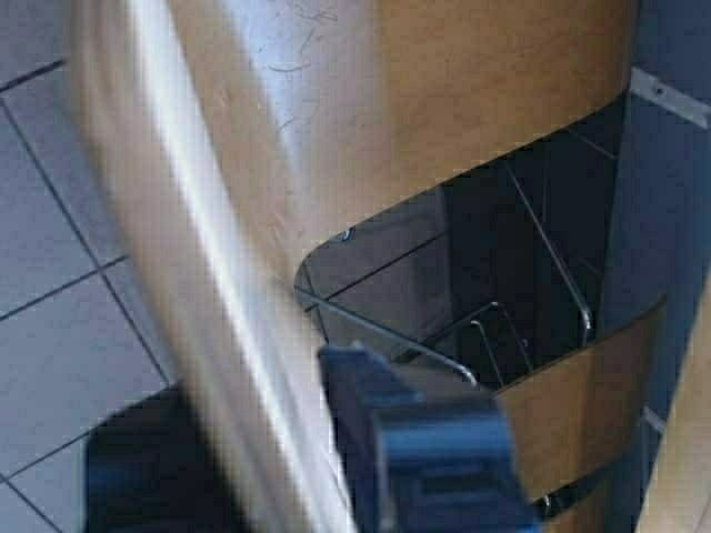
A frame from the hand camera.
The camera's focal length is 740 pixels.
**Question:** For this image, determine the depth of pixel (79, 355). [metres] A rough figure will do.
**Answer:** about 1.01 metres

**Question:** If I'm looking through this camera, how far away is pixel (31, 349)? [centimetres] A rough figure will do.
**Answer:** about 97 centimetres

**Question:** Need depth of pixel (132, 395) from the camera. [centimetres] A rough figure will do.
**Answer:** about 110 centimetres

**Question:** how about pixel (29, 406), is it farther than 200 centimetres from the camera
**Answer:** no

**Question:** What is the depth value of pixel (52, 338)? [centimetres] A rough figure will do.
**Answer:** about 98 centimetres

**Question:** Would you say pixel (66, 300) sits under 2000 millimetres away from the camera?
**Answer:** yes

